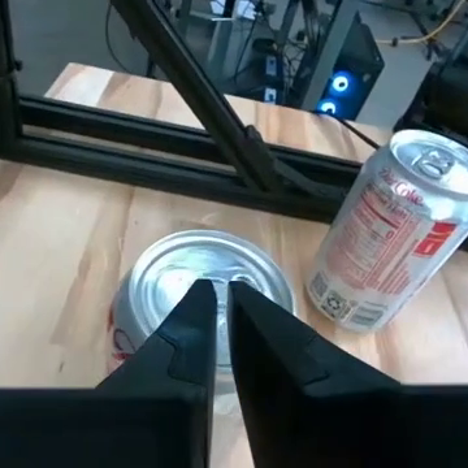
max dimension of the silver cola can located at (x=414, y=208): 12.7 cm
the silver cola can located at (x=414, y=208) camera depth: 20.9 cm
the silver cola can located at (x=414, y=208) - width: 6.3 cm
